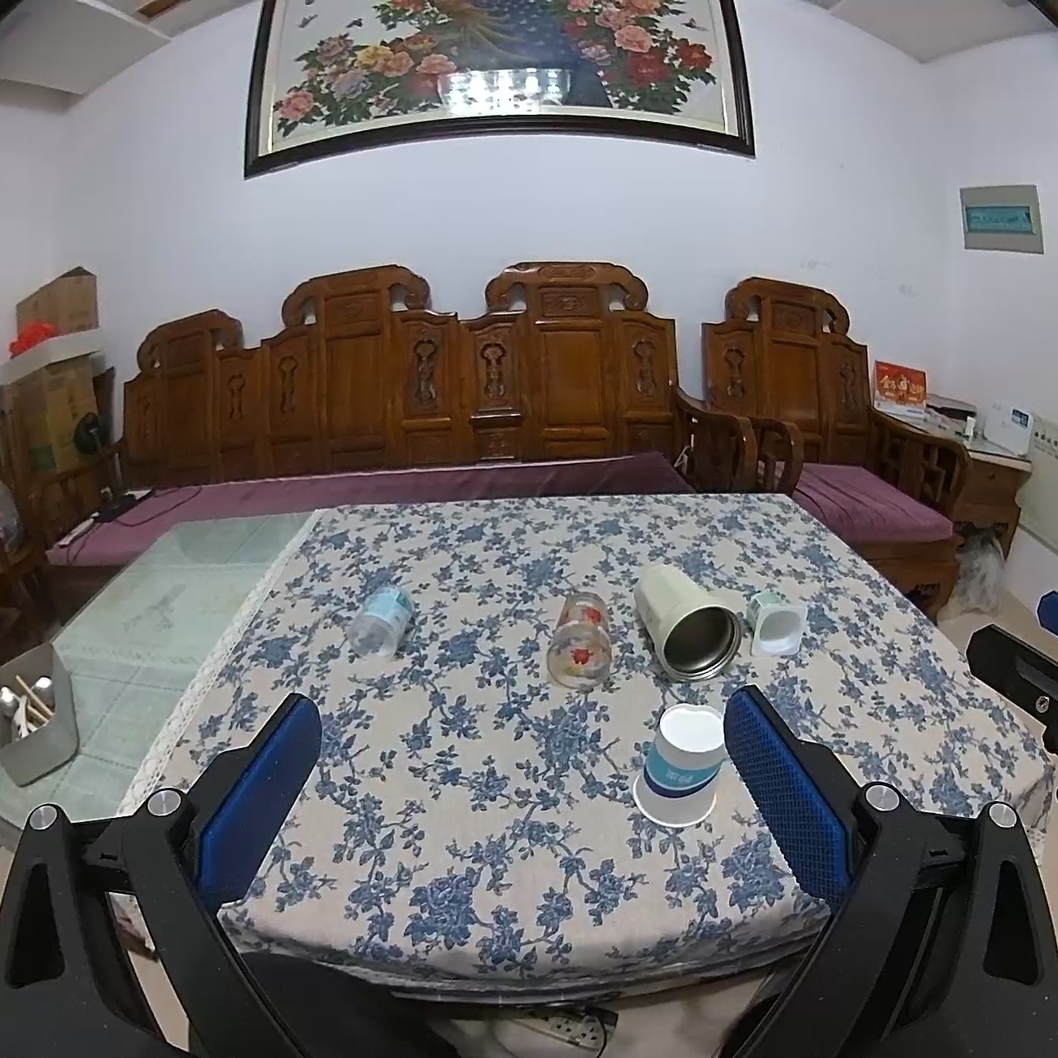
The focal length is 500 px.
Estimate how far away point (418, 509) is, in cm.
93.3
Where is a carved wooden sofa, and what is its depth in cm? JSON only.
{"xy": [478, 391], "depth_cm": 152.4}
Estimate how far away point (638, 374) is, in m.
1.513
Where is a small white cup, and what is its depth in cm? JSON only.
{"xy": [775, 625], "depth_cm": 51.2}
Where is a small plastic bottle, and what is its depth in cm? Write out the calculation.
Position in the image: (382, 621)
Opposite edges: (360, 609), (405, 636)
Apparent size = √((405 - 360)² + (636 - 609)²) = 52 px
Actual size ≈ 5.8 cm
Distance from the camera = focal length × actual size / apparent size = 500 × 5.8 / 52 = 55.8 cm
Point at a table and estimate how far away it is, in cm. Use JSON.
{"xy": [445, 815], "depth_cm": 36.2}
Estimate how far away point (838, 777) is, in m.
0.072
